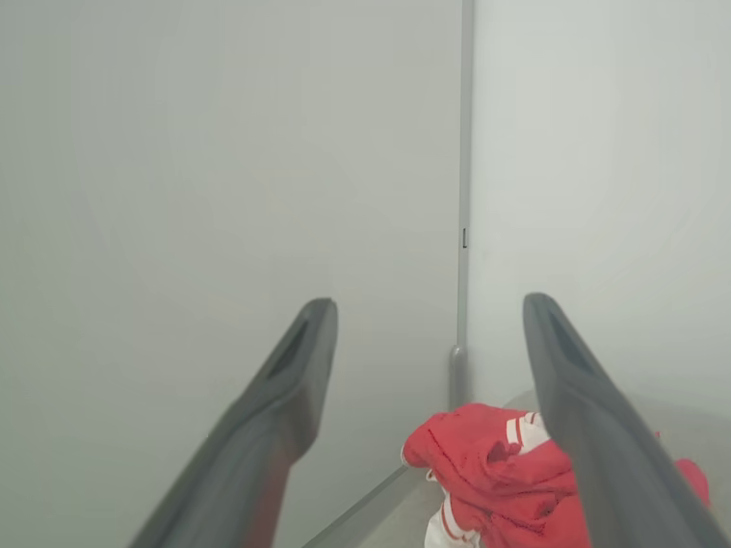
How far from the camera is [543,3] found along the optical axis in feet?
2.161

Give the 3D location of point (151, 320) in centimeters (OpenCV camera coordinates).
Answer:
(-19.1, 4.2, 46.3)

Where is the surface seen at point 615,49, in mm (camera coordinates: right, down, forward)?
(343, -314, 600)

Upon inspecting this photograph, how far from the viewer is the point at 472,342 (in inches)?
35.44

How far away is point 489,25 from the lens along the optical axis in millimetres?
728

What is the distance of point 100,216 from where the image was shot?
1.371ft

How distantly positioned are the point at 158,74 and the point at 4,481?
1.133ft

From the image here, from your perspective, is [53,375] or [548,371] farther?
[53,375]

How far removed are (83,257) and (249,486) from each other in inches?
15.96

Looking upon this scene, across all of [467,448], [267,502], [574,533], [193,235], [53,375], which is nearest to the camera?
[267,502]

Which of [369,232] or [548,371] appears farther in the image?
[369,232]

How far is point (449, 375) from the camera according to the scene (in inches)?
35.03

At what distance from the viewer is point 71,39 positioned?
0.381 m

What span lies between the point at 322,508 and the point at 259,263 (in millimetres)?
379

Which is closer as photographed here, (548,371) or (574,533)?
(548,371)

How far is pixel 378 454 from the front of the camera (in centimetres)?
76.3

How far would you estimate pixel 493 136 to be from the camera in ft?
2.514

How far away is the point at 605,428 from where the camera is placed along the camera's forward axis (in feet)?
0.211

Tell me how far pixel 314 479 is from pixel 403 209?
40.0cm

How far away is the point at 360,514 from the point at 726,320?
24.31 inches

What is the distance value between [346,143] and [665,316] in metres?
0.516

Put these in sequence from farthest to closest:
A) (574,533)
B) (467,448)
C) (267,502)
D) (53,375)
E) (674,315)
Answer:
(674,315), (53,375), (467,448), (574,533), (267,502)

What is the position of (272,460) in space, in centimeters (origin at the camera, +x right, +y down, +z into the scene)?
(-1.4, 2.9, 7.5)
